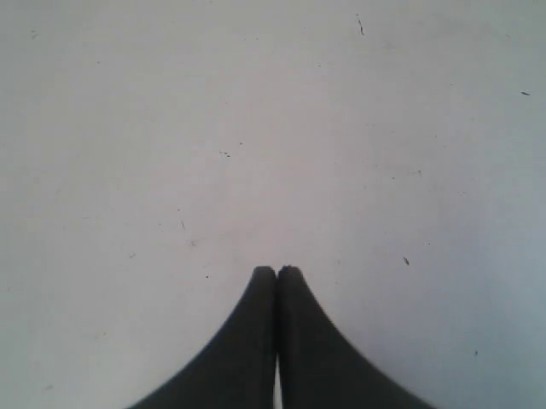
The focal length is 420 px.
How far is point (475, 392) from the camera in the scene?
18.5 centimetres

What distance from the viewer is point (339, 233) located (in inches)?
9.42

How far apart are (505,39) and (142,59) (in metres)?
0.33

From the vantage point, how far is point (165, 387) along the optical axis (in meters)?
0.06

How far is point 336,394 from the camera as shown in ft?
0.20

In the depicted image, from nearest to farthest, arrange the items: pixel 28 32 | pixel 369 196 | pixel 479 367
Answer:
1. pixel 479 367
2. pixel 369 196
3. pixel 28 32

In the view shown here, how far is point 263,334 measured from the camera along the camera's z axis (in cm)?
8.1

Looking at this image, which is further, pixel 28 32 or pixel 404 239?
pixel 28 32

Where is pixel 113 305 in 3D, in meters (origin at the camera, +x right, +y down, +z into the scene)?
(-0.077, 0.058, 0.206)

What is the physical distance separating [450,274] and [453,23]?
28.3 cm

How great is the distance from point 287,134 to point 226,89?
0.07 meters

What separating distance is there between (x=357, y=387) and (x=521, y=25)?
0.46 m

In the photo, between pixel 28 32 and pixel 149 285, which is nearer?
pixel 149 285

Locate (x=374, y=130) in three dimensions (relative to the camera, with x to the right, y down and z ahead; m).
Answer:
(0.073, -0.039, 0.300)

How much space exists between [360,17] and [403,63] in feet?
0.25

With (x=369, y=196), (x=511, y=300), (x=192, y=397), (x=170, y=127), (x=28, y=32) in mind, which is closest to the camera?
(x=192, y=397)

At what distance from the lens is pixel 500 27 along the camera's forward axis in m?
0.41

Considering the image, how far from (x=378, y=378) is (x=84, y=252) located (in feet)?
0.64

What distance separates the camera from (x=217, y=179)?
26.3cm

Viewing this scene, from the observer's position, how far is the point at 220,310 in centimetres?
20.6

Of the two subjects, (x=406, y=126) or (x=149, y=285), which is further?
(x=406, y=126)

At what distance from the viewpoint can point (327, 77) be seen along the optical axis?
13.28 inches

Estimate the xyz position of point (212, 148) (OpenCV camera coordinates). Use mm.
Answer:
(-40, -25, 280)
